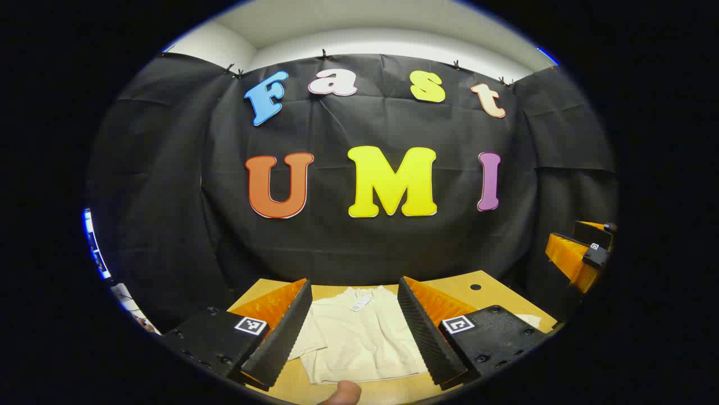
Q1. Report the point-to-point distance between the cream short-sleeved garment at (359,337) and the surface at (295,76). Tell me briefly.
A1. 124.3 centimetres

Q2. How far back from the lens is the black cloth wall at (371,236)? Answer in a sentence.
A2. I'd say 66.4 centimetres.

Q3. The wooden table at (483,295) and the surface at (415,316): distance? Tell me briefly.
A3. Approximately 69.9 centimetres.

Q4. Estimate the distance between the camera and the cream short-sleeved garment at (359,337). Tell me briefly.
A4. About 36.2 centimetres from the camera.

Q5. Tell me the distance from the viewpoint to the surface at (295,76). Tell me briefly.
A5. About 65.6 centimetres from the camera.

Q6. I want to know how far the wooden table at (483,295) is from the camera. Answer in a sentence.
A6. The wooden table at (483,295) sits about 50.5 centimetres away.

